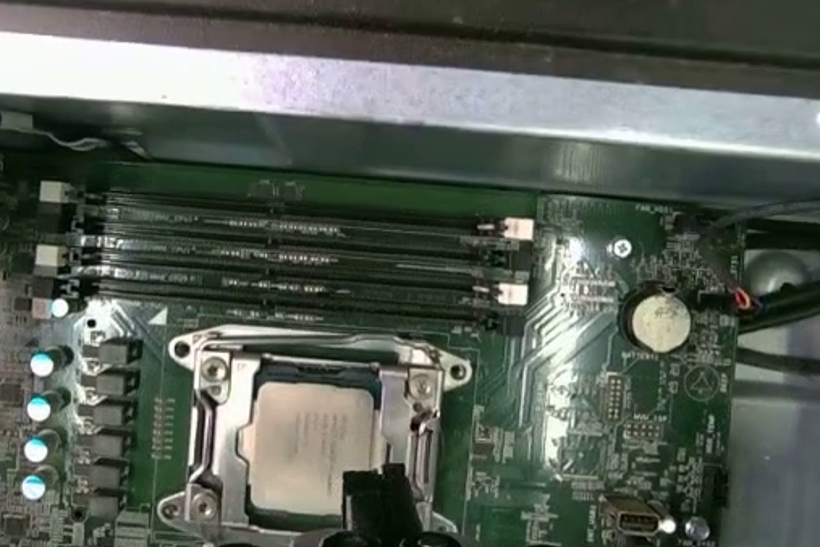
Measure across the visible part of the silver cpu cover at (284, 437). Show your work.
True span ~ 8.2 cm
Edge pixels: (192, 431), (437, 448)
Span in pixels = sqrt((437 - 192)**2 + (448 - 431)**2) = 246 px
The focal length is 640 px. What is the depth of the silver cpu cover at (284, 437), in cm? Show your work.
Depth = focal length * true span / span in pixels = 640 * 8.2 / 246 = 21.3 cm
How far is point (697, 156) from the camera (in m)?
0.072
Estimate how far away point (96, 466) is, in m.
0.213
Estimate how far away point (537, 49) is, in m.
0.069
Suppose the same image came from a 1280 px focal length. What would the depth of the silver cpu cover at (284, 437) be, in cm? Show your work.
Depth = focal length * true span / span in pixels = 1280 * 8.2 / 246 = 42.7 cm
